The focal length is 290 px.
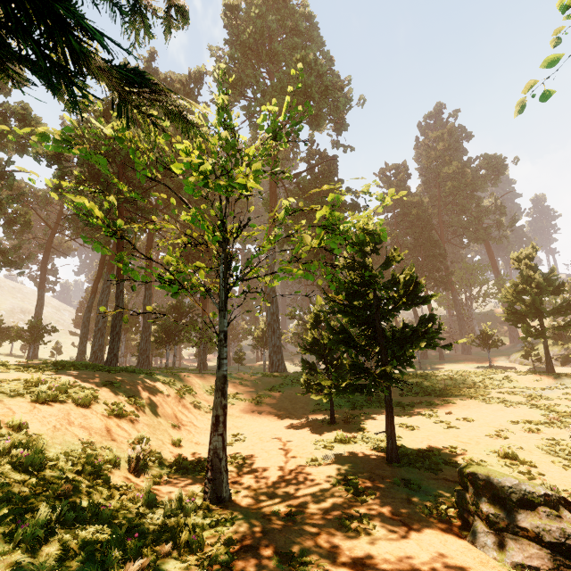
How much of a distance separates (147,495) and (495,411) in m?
17.5

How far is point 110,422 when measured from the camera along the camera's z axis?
1057 cm

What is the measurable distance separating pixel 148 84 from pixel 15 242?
7196 cm

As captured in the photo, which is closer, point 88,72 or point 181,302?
point 88,72

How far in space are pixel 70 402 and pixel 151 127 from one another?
32.4 ft

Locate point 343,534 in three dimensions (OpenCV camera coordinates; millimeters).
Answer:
(1217, 5193, 5945)

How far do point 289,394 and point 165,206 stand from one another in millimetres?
24162

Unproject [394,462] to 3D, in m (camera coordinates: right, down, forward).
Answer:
(3.70, 5.99, 9.66)

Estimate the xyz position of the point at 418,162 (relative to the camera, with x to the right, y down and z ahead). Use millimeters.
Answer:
(32616, -29998, 69812)

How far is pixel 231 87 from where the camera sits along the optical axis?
1195 inches

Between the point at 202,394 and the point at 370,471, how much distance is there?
11957mm

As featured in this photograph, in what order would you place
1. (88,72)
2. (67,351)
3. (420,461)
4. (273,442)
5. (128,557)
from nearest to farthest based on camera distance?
(88,72)
(128,557)
(420,461)
(273,442)
(67,351)

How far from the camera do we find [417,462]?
972cm

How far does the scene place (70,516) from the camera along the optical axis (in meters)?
5.09

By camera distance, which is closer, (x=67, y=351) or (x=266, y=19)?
(x=266, y=19)

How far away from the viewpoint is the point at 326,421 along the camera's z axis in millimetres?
15617

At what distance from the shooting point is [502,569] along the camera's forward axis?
195 inches

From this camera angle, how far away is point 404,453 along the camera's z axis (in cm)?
1056

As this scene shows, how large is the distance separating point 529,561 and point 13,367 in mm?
18149

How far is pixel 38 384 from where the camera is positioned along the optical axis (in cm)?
1075

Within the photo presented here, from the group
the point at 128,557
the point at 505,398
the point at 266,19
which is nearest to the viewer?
the point at 128,557

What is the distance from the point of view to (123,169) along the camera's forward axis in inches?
895

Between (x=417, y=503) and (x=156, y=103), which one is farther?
(x=417, y=503)
